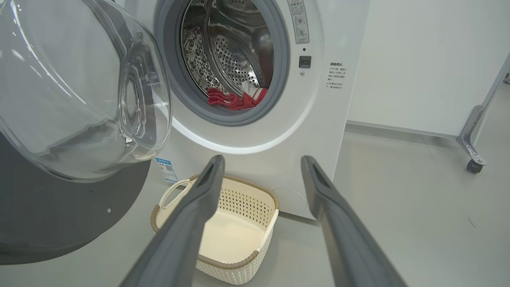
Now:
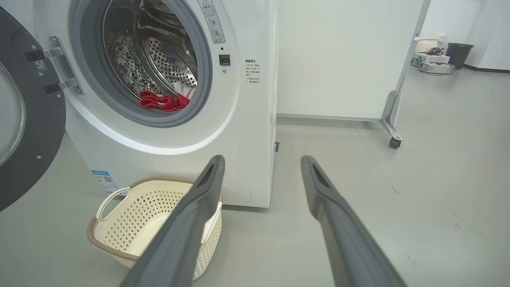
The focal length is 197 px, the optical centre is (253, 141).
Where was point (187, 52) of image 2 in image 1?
[252, 50]
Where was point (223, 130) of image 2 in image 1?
[290, 135]
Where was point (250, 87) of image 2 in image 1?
[329, 92]
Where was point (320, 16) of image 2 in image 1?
[399, 15]
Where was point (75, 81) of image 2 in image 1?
[155, 74]
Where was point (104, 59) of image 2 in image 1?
[180, 55]
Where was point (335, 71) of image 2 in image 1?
[410, 77]
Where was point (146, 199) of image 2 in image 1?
hidden
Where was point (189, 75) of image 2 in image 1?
[251, 74]
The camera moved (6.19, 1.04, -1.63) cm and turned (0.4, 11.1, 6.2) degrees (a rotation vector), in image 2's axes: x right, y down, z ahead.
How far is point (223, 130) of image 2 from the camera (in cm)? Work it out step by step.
Match in image 1: (290, 135)
Lens distortion: small
Without the rotation = (290, 135) rotated by (-0.4, -11.1, -6.2) degrees = (251, 135)
Disparity in x = 251 - 223 = 28 px
Pixels from centre = 251 - 253 = -2 px
Depth = (focal length · move right - pixels from centre · move ahead) / disparity = (197 · 6.19 - (-2) · (-1.63)) / 28 = (1219.43 - 3.26) / 28 = 1216.17 / 28 = 43.4 cm
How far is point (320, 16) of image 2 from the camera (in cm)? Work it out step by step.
Match in image 1: (399, 15)
Lens distortion: too large to triangulate
Estimated depth ≈ 75.7 cm
